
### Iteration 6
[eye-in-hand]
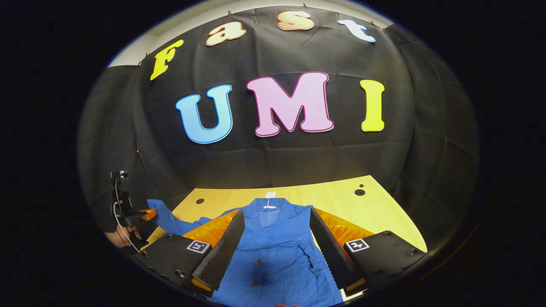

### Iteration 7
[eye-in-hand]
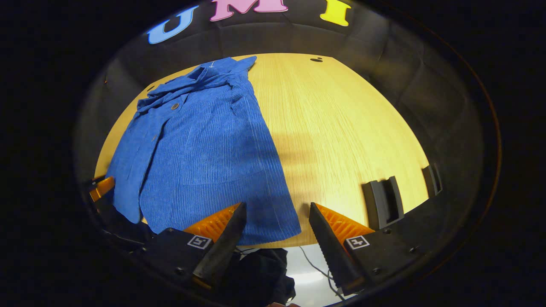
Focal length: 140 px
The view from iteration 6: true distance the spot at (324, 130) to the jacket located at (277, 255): 588 millimetres
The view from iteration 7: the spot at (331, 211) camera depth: 117 millimetres
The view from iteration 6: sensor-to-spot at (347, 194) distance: 566 millimetres
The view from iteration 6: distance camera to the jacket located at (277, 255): 309 millimetres
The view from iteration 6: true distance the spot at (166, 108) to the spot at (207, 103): 292 millimetres
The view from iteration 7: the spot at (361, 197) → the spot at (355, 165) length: 52 millimetres
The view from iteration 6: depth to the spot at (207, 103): 569 millimetres
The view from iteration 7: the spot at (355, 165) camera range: 171 millimetres
